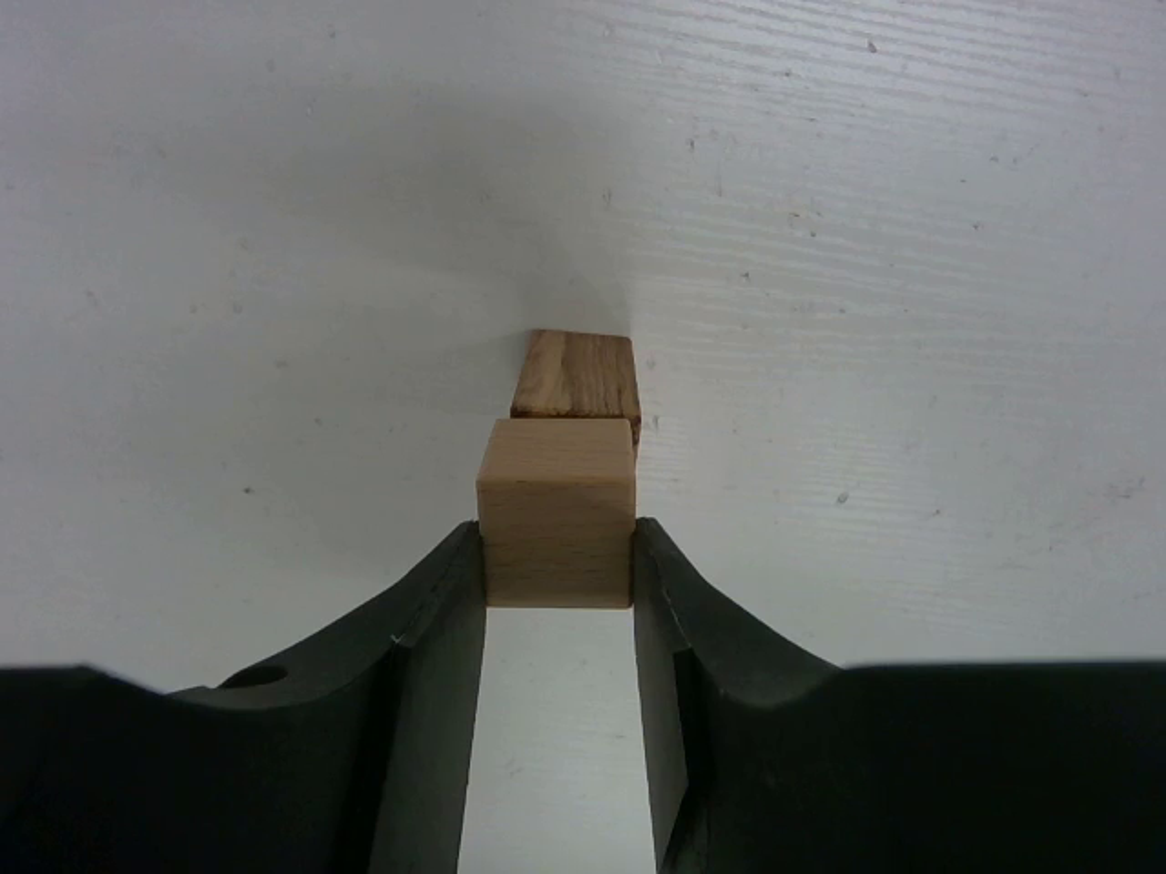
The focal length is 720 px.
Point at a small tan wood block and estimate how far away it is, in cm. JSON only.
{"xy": [556, 481], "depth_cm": 13.4}
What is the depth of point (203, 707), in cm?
4.1
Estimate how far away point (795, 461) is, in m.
0.230
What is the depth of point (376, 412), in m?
0.225
